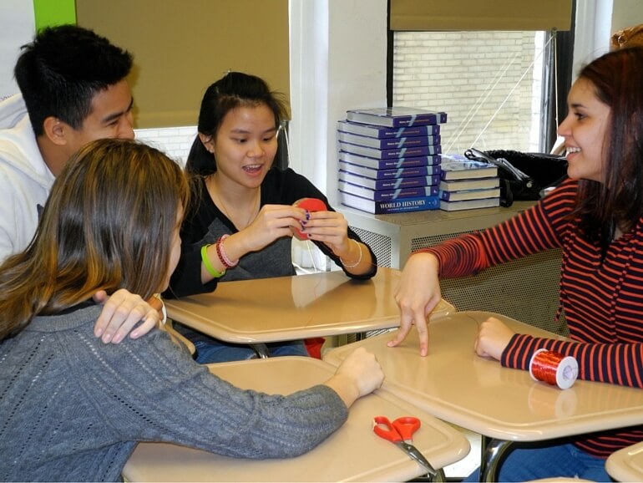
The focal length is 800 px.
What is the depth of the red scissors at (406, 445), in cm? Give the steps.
Edge pixels: (373, 421), (437, 471)
Actual size parallel to the image plane: about 13.4 cm
Apparent size = sqrt((437 - 373)^2 + (471 - 421)^2) = 81 px
Distance = focal length * actual size / apparent size = 800 * 13.4 / 81 = 132.3 cm
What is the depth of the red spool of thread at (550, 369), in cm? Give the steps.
Edge pixels: (529, 362), (578, 376)
Actual size parallel to the image plane: about 9.7 cm
Apparent size = sqrt((578 - 529)^2 + (376 - 362)^2) = 51 px
Distance = focal length * actual size / apparent size = 800 * 9.7 / 51 = 152.2 cm
